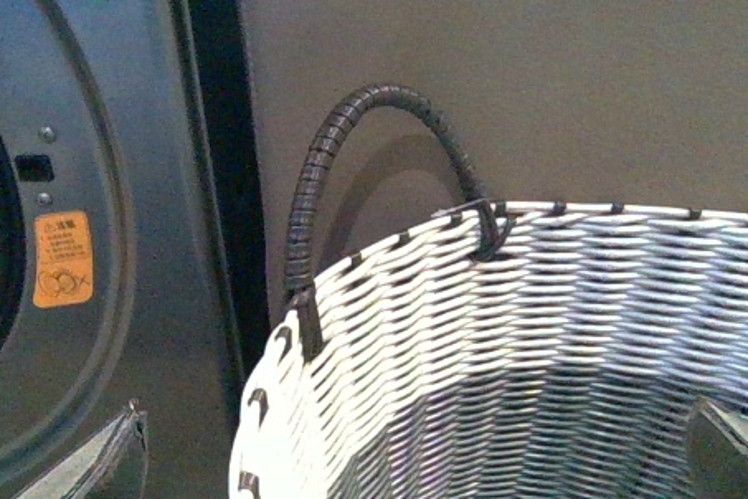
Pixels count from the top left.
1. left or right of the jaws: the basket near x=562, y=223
Right
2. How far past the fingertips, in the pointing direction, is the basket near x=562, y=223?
26.7cm
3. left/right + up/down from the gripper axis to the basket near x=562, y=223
11.6cm right; 9.6cm down
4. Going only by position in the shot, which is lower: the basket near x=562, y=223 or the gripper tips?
The gripper tips
